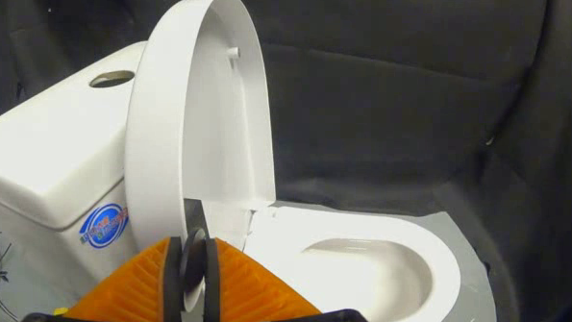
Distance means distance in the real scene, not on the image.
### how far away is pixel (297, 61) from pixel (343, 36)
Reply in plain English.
Close to 14 centimetres.

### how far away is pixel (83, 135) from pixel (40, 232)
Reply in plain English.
Close to 8 centimetres.

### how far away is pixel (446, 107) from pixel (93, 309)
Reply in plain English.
Close to 102 centimetres.

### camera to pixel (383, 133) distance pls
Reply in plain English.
The camera is 94 centimetres from pixel (383, 133).

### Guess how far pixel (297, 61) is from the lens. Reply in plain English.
Close to 78 centimetres.

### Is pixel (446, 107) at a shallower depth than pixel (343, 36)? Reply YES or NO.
NO.

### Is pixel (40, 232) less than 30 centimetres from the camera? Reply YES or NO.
YES.

